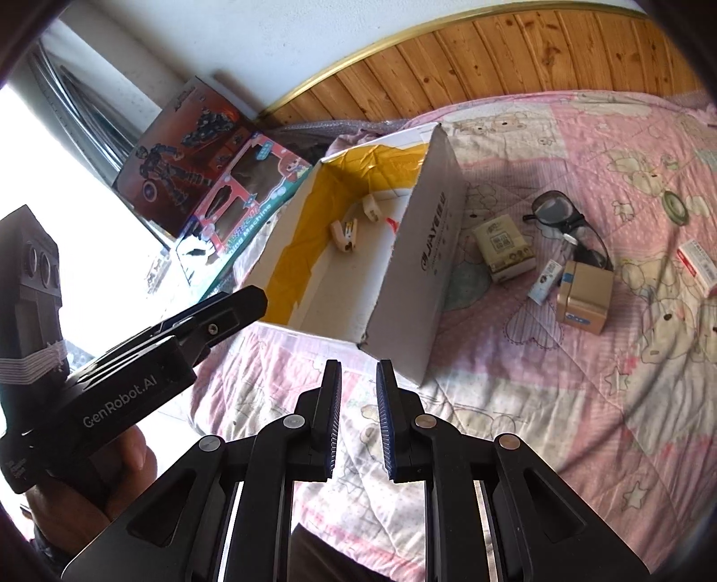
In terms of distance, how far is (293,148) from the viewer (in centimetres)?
72.5

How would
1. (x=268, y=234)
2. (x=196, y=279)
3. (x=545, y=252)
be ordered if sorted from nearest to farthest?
(x=545, y=252), (x=268, y=234), (x=196, y=279)

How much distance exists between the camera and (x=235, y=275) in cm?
62.1

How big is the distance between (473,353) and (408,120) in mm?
607

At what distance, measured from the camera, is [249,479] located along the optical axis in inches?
2.04

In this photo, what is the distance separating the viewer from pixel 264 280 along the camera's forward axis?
1.241 feet

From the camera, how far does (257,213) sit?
0.623m

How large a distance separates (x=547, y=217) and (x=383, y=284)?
228 mm

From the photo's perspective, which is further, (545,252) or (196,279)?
(196,279)

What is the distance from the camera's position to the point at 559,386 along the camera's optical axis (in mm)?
190

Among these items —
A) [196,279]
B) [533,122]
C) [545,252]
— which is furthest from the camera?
[196,279]

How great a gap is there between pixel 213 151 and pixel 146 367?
2.833 feet

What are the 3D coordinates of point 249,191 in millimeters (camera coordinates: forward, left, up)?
(668, 284, 283)

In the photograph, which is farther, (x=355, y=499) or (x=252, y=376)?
(x=252, y=376)

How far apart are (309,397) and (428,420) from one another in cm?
4.2

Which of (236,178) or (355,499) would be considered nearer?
(355,499)

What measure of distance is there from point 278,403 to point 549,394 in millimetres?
339

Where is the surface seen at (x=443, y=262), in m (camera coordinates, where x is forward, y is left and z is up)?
(0.296, -0.099, 0.038)

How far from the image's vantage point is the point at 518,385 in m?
0.215

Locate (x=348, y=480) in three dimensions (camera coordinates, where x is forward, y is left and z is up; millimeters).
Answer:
(250, 6, -197)

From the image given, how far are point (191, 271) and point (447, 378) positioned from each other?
71.0cm

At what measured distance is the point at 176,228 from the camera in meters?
0.740

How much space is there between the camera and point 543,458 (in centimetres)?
16.4
